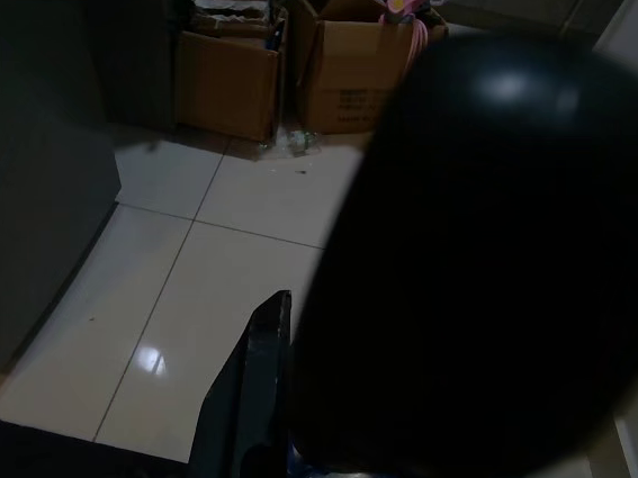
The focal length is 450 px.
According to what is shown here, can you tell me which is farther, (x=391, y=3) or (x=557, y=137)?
(x=391, y=3)

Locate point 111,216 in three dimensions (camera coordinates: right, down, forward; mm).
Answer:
(-463, -50, 988)

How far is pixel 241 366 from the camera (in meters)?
0.078

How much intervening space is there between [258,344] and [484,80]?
0.057 m

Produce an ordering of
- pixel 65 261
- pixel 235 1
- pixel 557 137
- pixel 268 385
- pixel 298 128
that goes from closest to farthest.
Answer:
pixel 557 137 < pixel 268 385 < pixel 65 261 < pixel 235 1 < pixel 298 128

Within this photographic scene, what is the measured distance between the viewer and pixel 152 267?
3.039 ft

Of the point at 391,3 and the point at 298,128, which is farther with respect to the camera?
the point at 298,128

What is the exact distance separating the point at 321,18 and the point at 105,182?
0.619 metres

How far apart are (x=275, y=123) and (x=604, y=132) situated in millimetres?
1191

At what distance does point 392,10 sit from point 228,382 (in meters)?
1.119

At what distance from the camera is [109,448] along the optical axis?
0.704 m

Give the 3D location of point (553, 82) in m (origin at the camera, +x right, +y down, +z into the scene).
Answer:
(0.022, -0.015, 0.043)

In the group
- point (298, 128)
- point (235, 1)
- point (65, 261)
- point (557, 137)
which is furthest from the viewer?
point (298, 128)

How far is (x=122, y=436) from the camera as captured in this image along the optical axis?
2.365ft

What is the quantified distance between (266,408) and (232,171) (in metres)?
1.117

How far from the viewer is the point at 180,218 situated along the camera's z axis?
1.017 metres

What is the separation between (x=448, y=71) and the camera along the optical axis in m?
0.045

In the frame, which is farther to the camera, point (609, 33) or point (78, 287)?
point (609, 33)

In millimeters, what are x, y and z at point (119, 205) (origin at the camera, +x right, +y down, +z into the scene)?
(-456, -77, 1013)

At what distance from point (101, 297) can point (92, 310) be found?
0.032m

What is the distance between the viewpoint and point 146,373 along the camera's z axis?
2.602ft

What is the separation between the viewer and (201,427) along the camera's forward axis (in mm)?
69

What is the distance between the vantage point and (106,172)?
2.978 feet
